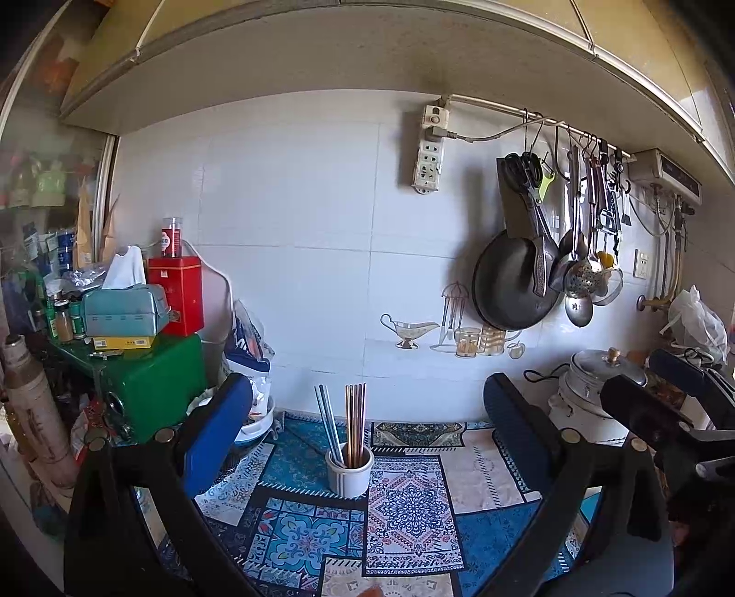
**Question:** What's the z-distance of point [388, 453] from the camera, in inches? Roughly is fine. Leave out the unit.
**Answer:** 24

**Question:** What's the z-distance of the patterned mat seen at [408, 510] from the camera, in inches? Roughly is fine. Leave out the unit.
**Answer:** 17

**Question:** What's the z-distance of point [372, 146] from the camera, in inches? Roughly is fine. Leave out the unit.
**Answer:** 22

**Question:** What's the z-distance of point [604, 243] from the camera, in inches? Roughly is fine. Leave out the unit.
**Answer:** 20

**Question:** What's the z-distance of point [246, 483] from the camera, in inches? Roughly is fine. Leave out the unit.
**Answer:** 18

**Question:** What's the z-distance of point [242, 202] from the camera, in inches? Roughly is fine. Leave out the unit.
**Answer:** 24

